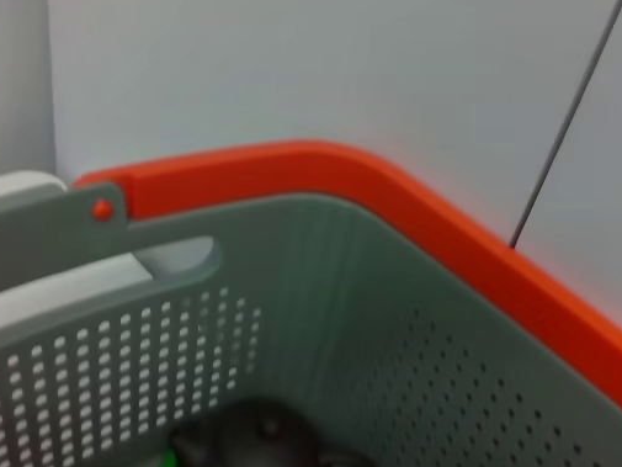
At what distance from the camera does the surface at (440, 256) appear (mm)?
333 mm

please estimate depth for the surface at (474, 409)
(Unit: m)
0.343 m

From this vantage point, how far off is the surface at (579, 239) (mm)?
296 mm

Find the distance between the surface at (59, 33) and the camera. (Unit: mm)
521 mm

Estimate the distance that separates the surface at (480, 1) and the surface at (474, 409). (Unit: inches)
7.0 in

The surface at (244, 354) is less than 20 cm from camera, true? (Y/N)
N

